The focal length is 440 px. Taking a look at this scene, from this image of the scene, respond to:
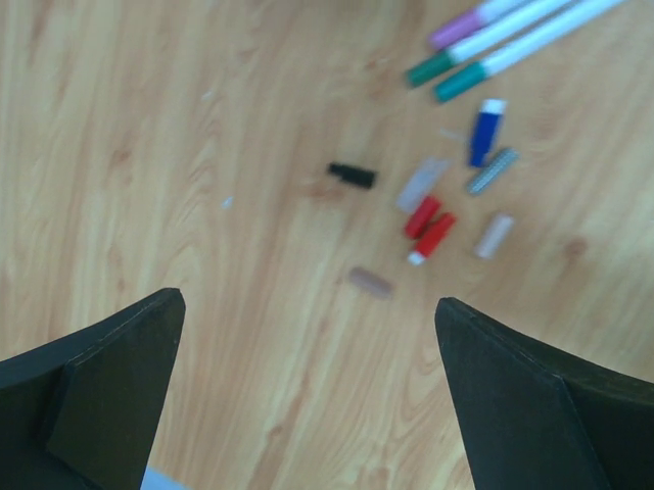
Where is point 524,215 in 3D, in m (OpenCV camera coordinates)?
(0.127, -0.019, 0.289)

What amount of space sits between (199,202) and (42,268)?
19.5cm

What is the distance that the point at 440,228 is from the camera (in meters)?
0.294

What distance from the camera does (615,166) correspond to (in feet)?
0.887

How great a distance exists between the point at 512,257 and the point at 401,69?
14.4 cm

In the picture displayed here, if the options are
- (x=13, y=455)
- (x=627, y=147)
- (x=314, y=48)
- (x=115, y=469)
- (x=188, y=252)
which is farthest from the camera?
(x=188, y=252)

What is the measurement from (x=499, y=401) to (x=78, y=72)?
404mm

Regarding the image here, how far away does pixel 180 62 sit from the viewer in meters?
0.335

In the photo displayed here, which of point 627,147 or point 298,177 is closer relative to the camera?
point 627,147

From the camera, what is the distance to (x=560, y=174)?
0.916 ft

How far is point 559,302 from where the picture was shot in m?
0.294

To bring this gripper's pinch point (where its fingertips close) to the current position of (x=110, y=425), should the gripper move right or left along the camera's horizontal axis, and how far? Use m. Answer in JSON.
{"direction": "left", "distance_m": 0.042}

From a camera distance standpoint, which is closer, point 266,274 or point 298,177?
point 298,177

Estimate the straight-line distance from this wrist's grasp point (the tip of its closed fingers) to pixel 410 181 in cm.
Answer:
17.6

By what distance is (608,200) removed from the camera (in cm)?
27.5

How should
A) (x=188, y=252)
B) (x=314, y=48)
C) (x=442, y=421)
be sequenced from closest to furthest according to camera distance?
1. (x=314, y=48)
2. (x=442, y=421)
3. (x=188, y=252)

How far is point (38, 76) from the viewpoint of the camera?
1.227 feet

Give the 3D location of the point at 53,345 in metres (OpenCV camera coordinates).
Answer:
(-0.061, 0.022, 0.094)

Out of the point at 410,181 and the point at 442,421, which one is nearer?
the point at 410,181

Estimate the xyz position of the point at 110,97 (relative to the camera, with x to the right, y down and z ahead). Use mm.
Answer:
(-180, -123, 358)

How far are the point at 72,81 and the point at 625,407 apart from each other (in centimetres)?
43.1

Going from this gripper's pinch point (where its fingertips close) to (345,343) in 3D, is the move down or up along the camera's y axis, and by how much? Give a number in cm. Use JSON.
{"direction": "down", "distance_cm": 5.6}

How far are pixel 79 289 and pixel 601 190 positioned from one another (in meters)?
0.433

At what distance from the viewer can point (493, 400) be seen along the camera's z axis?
10.4 cm

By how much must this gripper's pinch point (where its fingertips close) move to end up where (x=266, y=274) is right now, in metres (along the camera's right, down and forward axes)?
(-0.042, 0.003, 0.201)

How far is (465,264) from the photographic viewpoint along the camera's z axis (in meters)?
0.306

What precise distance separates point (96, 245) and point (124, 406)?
1.095 ft
